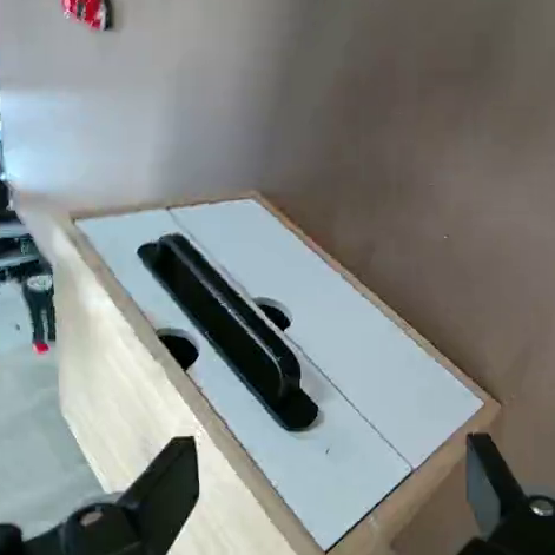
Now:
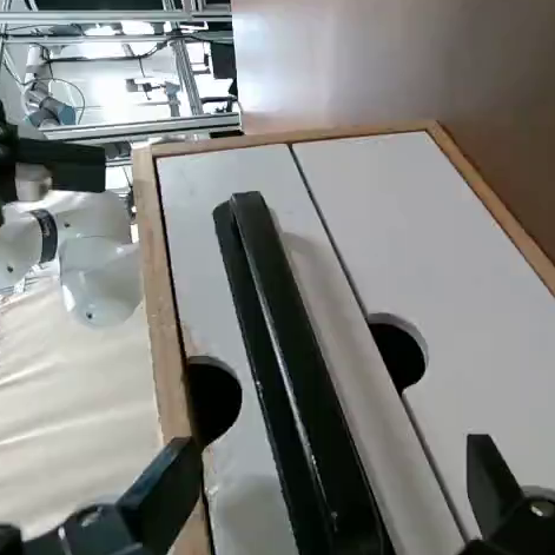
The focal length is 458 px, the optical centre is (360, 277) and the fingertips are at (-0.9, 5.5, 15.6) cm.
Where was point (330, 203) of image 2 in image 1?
[209, 243]
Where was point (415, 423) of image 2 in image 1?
[294, 343]
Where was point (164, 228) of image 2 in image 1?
[104, 262]
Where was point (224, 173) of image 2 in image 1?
[130, 228]
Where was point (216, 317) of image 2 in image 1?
[164, 308]
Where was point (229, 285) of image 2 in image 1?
[166, 290]
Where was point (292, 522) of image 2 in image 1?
[251, 388]
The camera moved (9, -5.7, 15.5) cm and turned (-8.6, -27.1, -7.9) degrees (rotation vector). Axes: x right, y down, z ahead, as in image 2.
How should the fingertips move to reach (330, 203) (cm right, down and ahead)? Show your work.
In image 1: (209, 243)
Lens distortion: small
Corrected for the turn = (209, 243) rotated by (8.6, 27.1, 7.9) degrees = (441, 169)
Shift in x = 441 - 330 = 111 px
Pixels from centre = 441 - 360 = 81 px
Depth = (focal length × move right - pixels from centre × move ahead) / shift = (458 × 9 - 81 × 15.5) / 111 = (4122 - 1255.5) / 111 = 2866.5 / 111 = 25.8 cm
Right of the camera = (x - centre x) × depth / focal length = (330 - 360) × 25.8 / 458 = -1.7 cm
Down from the camera = (y - centre y) × depth / focal length = (203 - 277) × 25.8 / 458 = -4.2 cm
From the fingertips = (right, down, depth) - fingertips = (-1.7, -4.2, 25.8) - (-0.9, 5.5, 15.6) = (-0.8, -9.7, 10.2) cm
Between the fingers? no
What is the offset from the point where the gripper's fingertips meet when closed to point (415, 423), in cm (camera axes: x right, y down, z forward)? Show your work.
In image 1: (294, 343)
Lens distortion: small
Corrected for the turn = (294, 343) rotated by (8.6, 27.1, 7.9) degrees = (512, 280)
Shift in y = 280 - 423 = -143 px
Pixels from centre = 280 - 277 = 3 px
Depth = (focal length × move down - pixels from centre × move ahead) / shift = (458 × (-5.7) - 3 × 15.5) / (-143) = (-2610.6 - 46.5) / (-143) = -2657.1 / (-143) = 18.6 cm
Right of the camera = (x - centre x) × depth / focal length = (415 - 360) × 18.6 / 458 = 2.2 cm
Down from the camera = (y - centre y) × depth / focal length = (423 - 277) × 18.6 / 458 = 5.9 cm
From the fingertips = (right, down, depth) - fingertips = (2.2, 5.9, 18.6) - (-0.9, 5.5, 15.6) = (3.1, 0.4, 3.0) cm
Between the fingers? no
